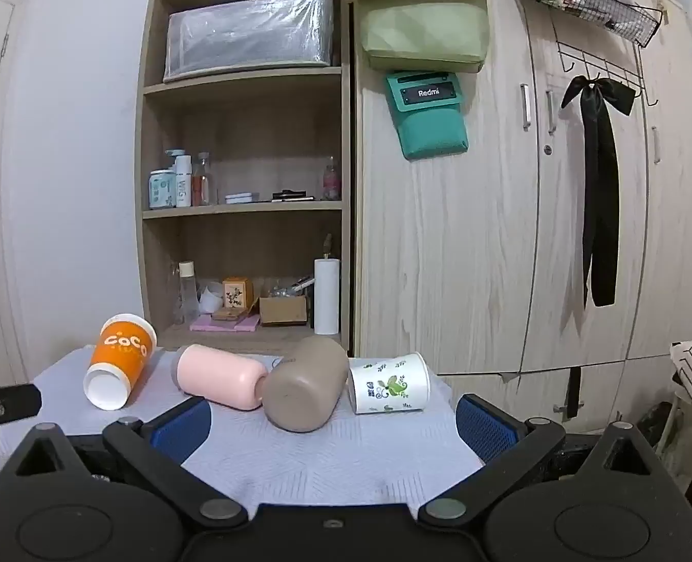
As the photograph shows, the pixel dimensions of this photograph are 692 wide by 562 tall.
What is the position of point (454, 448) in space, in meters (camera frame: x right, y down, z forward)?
(0.108, 0.162, 0.338)

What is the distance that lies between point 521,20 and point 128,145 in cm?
116.6

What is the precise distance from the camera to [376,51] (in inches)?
22.95

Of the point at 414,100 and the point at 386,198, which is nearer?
the point at 414,100

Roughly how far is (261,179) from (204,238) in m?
0.233

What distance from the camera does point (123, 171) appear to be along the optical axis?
3.457 ft

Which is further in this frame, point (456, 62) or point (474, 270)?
point (474, 270)

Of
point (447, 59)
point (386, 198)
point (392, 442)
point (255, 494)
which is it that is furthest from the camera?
point (386, 198)

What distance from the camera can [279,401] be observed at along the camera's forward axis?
351mm

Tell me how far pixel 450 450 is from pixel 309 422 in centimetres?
14.1

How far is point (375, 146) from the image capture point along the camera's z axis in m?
0.695

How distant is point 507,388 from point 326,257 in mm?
537

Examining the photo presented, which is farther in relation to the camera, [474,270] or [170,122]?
[170,122]

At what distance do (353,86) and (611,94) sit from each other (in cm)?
54.3

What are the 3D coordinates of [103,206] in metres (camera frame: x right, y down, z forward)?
(-0.805, -0.267, 1.072)

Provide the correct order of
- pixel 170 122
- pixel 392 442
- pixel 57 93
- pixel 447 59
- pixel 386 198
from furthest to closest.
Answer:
pixel 57 93, pixel 170 122, pixel 386 198, pixel 447 59, pixel 392 442

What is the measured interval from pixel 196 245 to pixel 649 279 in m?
1.267

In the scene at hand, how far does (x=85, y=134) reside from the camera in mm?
1017

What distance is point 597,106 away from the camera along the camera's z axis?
57.2 cm

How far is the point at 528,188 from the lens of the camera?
0.711m

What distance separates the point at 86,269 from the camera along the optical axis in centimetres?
110.8

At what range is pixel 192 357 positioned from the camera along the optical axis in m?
0.407

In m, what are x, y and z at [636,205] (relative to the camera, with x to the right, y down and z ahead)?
(0.720, -0.205, 0.731)
